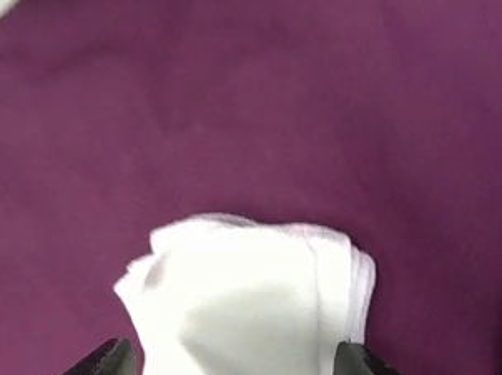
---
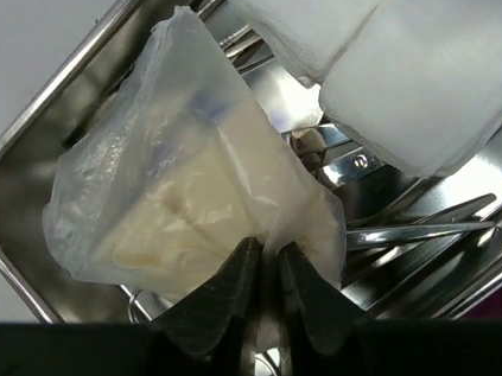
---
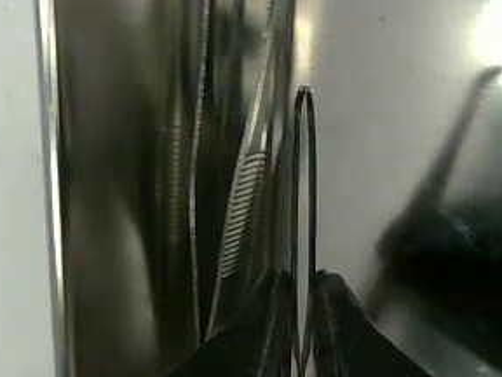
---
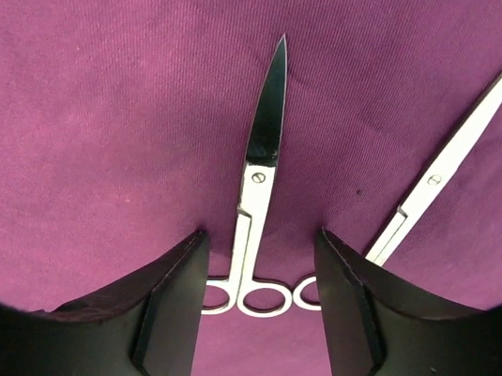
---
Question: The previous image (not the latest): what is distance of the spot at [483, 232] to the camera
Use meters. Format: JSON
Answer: {"estimate_m": 0.135}

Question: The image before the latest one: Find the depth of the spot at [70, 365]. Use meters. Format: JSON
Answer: {"estimate_m": 0.183}

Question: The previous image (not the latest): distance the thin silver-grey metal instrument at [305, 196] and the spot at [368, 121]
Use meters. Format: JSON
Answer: {"estimate_m": 0.027}

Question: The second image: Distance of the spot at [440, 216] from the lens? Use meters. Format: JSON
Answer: {"estimate_m": 0.186}

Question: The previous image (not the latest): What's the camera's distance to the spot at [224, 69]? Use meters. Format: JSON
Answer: {"estimate_m": 0.180}

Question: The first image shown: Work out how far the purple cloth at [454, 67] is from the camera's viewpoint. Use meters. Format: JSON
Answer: {"estimate_m": 0.143}

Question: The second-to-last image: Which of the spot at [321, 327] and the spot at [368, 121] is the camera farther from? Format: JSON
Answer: {"estimate": "spot at [368, 121]"}

